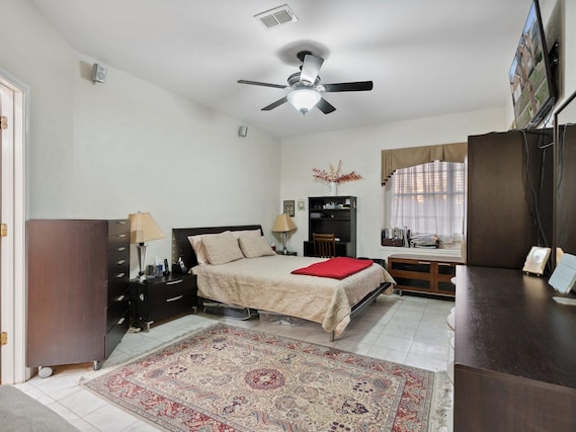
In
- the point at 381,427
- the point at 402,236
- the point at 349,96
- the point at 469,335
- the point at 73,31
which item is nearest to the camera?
the point at 469,335

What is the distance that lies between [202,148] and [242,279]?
7.07 ft

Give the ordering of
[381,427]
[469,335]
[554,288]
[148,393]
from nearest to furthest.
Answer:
1. [469,335]
2. [554,288]
3. [381,427]
4. [148,393]

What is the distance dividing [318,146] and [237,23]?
3.50 metres

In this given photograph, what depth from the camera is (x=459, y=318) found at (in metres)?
1.00

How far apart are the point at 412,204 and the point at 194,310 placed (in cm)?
385

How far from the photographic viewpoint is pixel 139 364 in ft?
8.17

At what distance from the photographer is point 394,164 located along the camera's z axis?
5.05m

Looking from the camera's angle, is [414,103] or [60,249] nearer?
[60,249]

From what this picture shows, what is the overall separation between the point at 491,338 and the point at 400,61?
3.05 m

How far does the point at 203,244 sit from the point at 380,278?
2409 mm

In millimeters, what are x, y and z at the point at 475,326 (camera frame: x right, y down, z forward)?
(590, 346, 918)

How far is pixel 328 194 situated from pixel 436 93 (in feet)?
8.13

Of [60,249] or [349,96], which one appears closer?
[60,249]

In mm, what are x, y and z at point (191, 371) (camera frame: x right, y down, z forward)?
(-766, 1245, 2380)

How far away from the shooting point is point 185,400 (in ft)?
6.62

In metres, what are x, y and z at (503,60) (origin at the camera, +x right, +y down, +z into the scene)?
(2.20, -1.59, 2.97)

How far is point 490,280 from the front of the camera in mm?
1550

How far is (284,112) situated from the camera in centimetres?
472

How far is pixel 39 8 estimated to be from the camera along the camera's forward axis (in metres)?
2.37

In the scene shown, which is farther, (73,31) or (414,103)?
(414,103)

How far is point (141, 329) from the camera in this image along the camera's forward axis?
3234 mm

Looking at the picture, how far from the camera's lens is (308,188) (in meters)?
5.98
